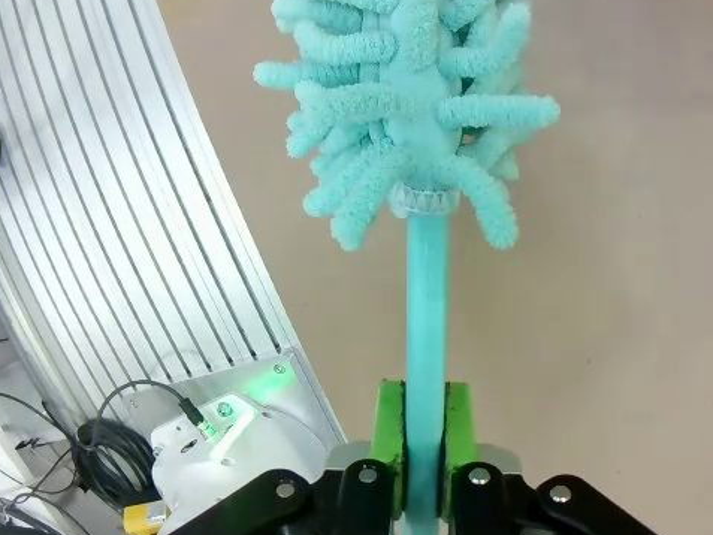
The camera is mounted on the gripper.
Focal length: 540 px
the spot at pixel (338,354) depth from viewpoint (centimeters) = 35.9
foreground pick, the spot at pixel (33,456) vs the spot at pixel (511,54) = spot at pixel (511,54)
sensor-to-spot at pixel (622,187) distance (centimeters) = 26.6
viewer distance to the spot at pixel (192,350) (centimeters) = 56.4
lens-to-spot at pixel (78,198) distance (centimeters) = 53.3
